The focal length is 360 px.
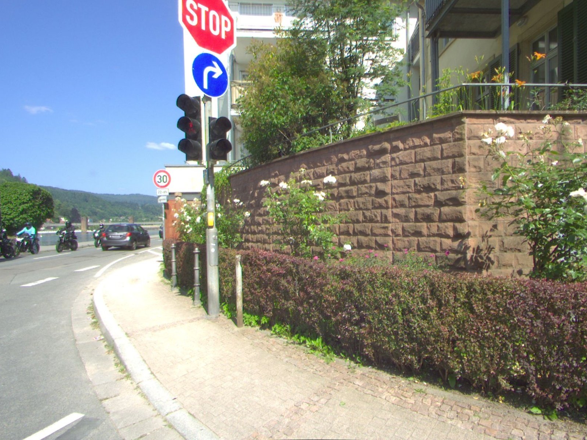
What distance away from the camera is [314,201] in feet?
17.9

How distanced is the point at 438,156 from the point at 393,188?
72cm

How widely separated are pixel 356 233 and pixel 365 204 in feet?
1.45

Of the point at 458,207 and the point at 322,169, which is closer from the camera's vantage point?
the point at 458,207

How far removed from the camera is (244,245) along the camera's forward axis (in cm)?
841

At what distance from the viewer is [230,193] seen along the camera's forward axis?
365 inches

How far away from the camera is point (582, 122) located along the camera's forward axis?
13.3ft

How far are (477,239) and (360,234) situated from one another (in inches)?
65.2

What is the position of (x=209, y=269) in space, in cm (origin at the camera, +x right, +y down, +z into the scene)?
(-118, 67, 516)

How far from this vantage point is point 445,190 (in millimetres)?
4200

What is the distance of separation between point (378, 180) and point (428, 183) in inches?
30.3

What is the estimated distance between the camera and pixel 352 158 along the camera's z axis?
5332 mm

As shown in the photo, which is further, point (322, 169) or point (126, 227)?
point (126, 227)

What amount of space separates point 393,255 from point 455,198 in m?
1.08

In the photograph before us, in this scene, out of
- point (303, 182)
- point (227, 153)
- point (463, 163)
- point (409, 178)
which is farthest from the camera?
point (303, 182)

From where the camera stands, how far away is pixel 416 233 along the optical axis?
4.48 meters

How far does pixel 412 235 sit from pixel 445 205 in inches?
22.9

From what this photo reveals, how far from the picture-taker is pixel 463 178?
3.45 metres

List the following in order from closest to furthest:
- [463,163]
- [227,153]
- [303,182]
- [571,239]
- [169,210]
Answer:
[571,239] < [463,163] < [227,153] < [303,182] < [169,210]

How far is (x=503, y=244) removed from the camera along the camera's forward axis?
398 cm

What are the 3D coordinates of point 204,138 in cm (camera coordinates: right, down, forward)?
(-123, -110, 514)

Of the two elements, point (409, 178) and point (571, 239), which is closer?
point (571, 239)

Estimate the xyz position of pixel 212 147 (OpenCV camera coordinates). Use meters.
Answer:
(-1.07, -0.94, 4.92)
